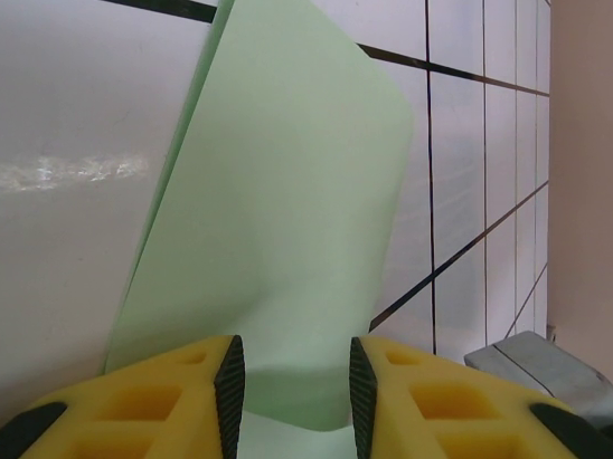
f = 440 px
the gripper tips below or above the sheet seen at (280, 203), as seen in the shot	below
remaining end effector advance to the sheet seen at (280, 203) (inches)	1.5
